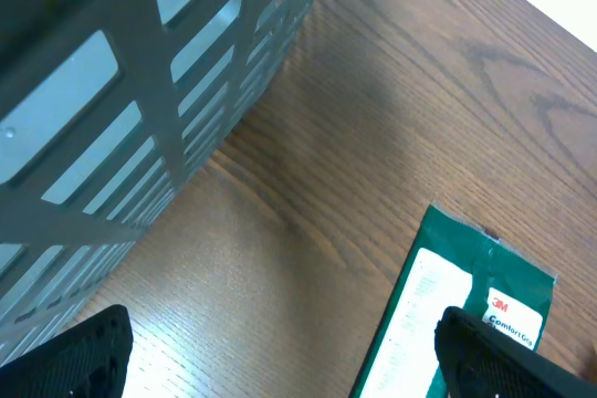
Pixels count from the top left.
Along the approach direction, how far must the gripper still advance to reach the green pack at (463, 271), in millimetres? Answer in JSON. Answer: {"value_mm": 177}
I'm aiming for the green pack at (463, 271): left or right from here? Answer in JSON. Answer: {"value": "right"}
